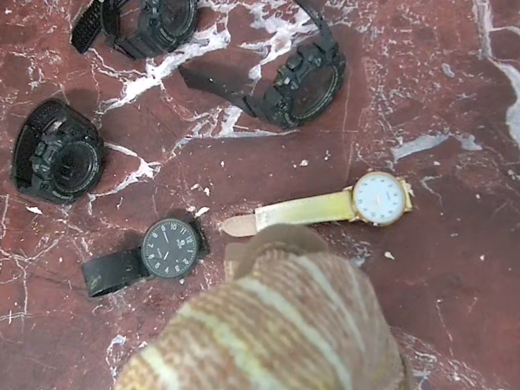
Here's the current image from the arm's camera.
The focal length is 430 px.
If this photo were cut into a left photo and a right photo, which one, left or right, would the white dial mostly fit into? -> right
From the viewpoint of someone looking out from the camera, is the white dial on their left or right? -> right
